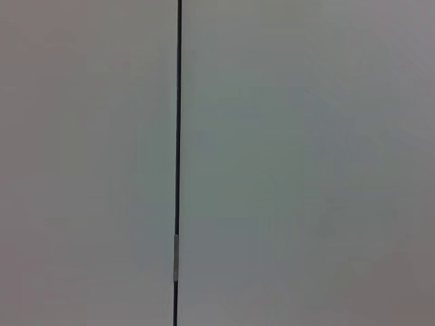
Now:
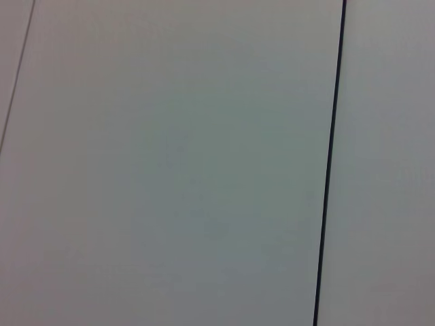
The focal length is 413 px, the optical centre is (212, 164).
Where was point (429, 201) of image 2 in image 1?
[277, 98]
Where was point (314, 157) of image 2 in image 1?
[162, 62]
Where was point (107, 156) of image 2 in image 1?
out of view
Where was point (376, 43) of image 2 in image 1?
out of view
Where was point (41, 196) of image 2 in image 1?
out of view
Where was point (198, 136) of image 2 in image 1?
[28, 47]
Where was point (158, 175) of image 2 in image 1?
out of view
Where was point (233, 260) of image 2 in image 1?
[85, 182]
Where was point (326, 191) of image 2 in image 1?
[178, 98]
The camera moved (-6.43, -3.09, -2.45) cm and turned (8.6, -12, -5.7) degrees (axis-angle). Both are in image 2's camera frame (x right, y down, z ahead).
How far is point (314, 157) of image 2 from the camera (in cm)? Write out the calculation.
Match in image 1: (162, 62)
Lens distortion: small
Without the rotation = (162, 62) rotated by (-8.6, 12, 5.7) degrees = (256, 126)
Disparity in x = 256 - 314 = -58 px
Pixels from centre = 256 - 212 = 44 px
Depth = (focal length · move right - pixels from centre · move ahead) / disparity = (413 · (-6.43) - 44 · (-2.45)) / (-58) = (-2655.59 - (-107.8)) / (-58) = -2547.79 / (-58) = 43.9 cm
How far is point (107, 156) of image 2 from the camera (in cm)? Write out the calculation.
Match in image 1: out of view, so can't triangulate
Estimated depth ≈ 48.9 cm
